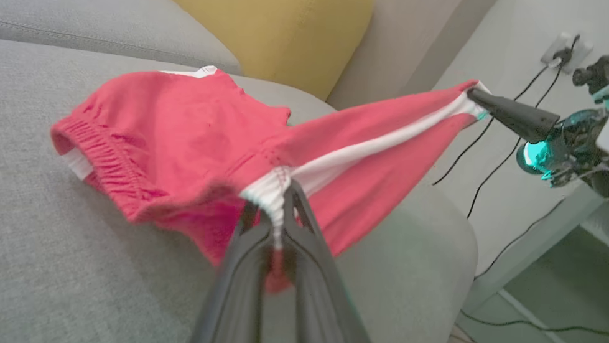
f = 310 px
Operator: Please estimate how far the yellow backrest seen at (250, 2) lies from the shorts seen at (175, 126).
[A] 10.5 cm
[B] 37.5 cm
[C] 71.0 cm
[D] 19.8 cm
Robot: C
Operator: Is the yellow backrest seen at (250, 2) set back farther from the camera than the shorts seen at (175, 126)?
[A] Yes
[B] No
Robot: A
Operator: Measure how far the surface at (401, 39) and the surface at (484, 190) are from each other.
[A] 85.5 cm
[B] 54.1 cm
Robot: B
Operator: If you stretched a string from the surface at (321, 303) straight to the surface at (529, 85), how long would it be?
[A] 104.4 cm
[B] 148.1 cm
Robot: A
